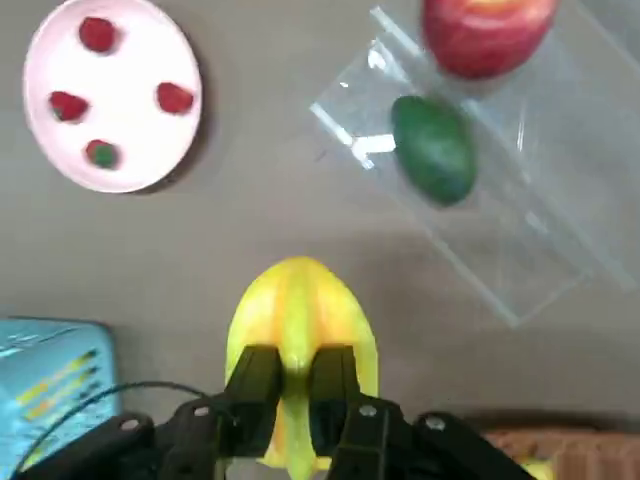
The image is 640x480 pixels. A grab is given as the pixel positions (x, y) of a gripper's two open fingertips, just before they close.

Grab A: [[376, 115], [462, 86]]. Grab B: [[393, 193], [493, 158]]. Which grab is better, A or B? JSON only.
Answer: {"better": "B", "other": "slips"}

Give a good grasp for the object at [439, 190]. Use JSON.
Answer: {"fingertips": [[386, 163], [482, 134]]}

